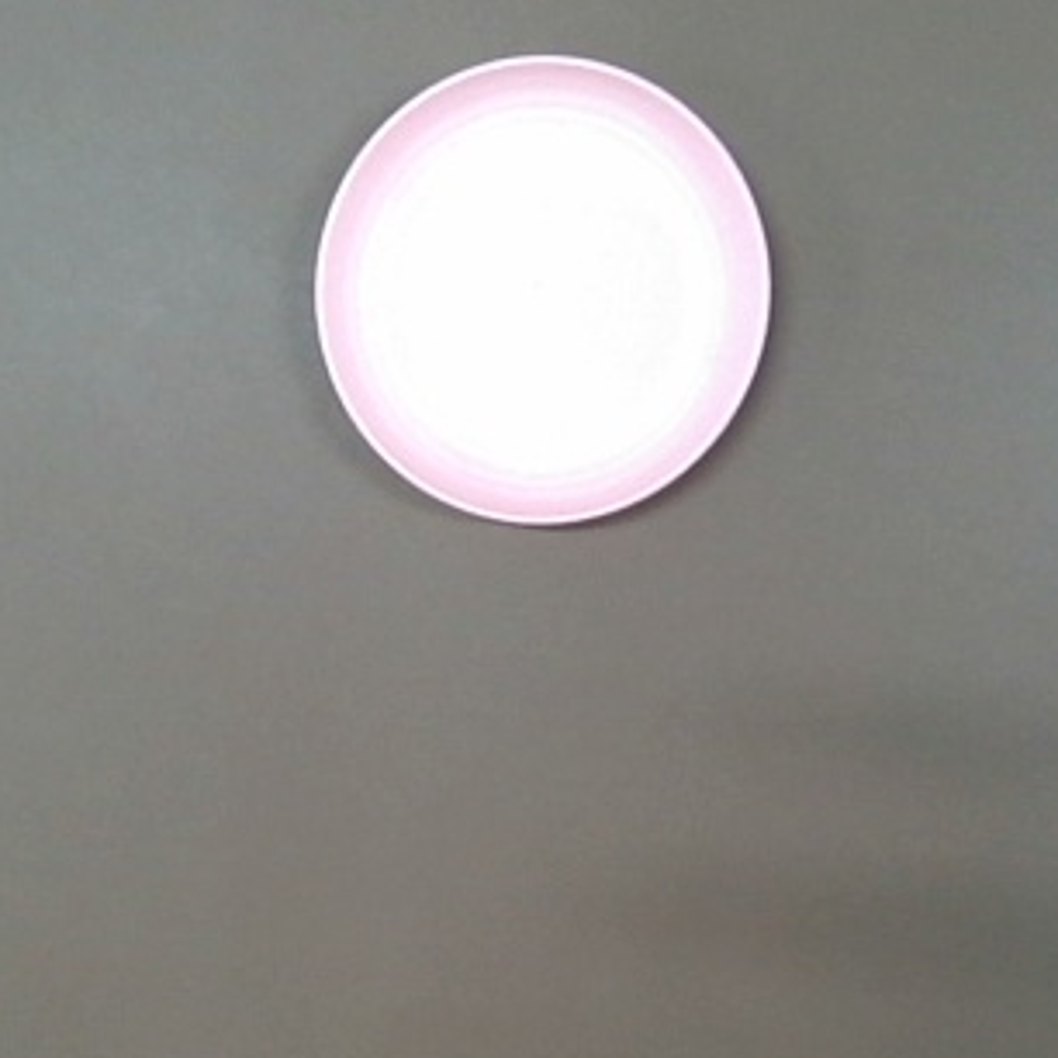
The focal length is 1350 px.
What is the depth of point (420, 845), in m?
0.656
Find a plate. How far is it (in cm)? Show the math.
Position in the image: (544, 261)
Edges: (542, 57), (542, 523)
Size in pixels = 523 - 57 = 466 px
Real size ≈ 19.9 cm
Depth = focal length × real size / size in pixels = 1350 × 19.9 / 466 = 57.7 cm
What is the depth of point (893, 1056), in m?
0.666
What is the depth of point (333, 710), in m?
0.646
